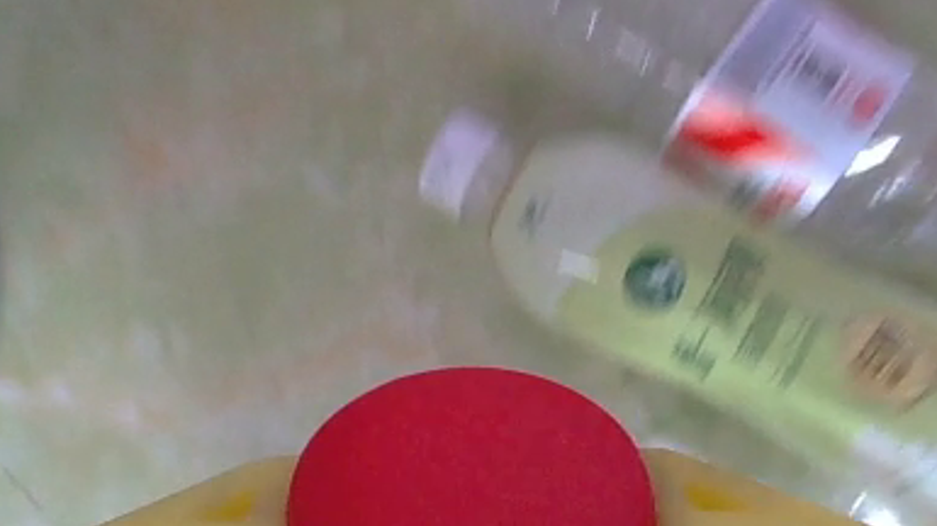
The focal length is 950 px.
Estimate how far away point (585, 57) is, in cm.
35.6
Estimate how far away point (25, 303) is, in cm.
36.5
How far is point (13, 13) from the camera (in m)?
0.39
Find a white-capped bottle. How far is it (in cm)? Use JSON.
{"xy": [789, 108], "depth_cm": 28.1}
